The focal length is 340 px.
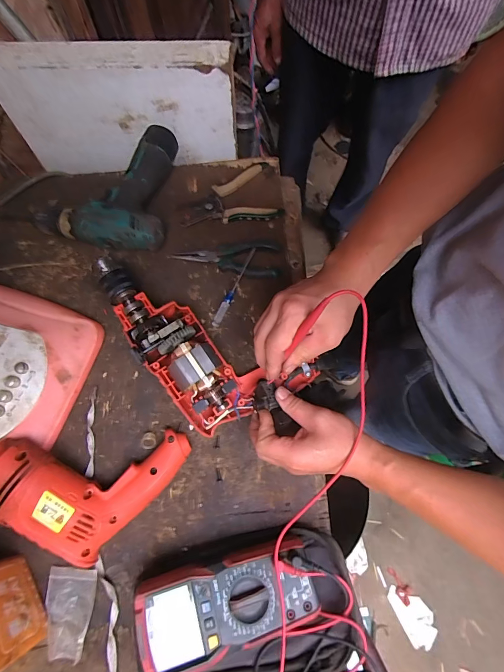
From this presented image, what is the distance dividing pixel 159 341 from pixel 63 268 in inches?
8.67

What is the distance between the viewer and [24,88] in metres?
0.514

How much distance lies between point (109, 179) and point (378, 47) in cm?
51.9

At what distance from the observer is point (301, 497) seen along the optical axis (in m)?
0.425

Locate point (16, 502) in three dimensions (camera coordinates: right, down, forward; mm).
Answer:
(-250, 177, 365)

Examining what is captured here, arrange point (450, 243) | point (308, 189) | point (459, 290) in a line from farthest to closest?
point (308, 189), point (450, 243), point (459, 290)

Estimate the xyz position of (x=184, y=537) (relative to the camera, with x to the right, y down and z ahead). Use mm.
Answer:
(-81, 241, 411)

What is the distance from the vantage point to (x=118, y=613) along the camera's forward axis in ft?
1.266

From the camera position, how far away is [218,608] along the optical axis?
0.351 metres

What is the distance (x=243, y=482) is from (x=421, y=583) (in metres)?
1.081

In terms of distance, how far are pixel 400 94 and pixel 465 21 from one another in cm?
14.3

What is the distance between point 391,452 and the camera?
35.2 cm

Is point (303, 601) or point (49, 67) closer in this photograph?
point (303, 601)

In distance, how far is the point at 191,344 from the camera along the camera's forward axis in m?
0.415

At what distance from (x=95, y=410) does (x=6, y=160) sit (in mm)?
680

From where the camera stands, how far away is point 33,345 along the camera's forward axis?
429mm

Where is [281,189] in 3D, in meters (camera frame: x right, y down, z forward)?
(0.048, -0.237, 0.555)

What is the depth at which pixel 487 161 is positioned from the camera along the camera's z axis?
1.024 feet

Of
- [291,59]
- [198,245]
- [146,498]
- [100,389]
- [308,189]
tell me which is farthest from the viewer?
[308,189]

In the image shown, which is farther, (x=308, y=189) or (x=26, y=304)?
(x=308, y=189)

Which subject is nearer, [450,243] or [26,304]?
[450,243]

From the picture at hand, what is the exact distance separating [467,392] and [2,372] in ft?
1.711

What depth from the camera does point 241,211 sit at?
1.721 feet
